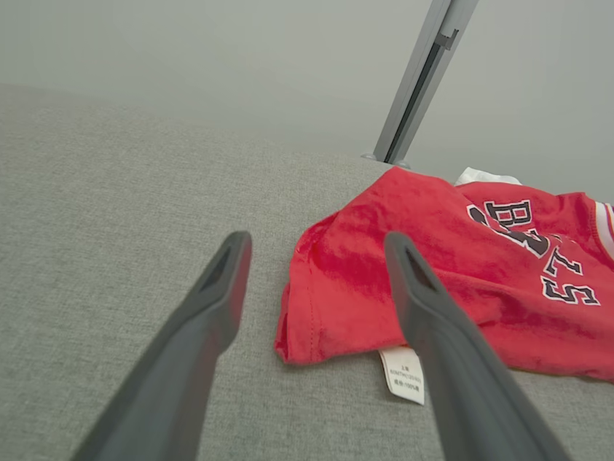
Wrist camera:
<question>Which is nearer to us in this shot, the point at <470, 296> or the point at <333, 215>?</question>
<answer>point at <470, 296></answer>
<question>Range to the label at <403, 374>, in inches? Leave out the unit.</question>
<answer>7.5</answer>
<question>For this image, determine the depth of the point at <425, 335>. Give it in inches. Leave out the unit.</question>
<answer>3.0</answer>
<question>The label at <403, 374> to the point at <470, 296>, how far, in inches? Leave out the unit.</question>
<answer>2.5</answer>
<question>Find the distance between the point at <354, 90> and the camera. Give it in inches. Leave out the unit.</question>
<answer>25.6</answer>
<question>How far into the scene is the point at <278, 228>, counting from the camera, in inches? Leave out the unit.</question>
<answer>10.7</answer>
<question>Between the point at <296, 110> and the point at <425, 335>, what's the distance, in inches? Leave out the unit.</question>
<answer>25.9</answer>
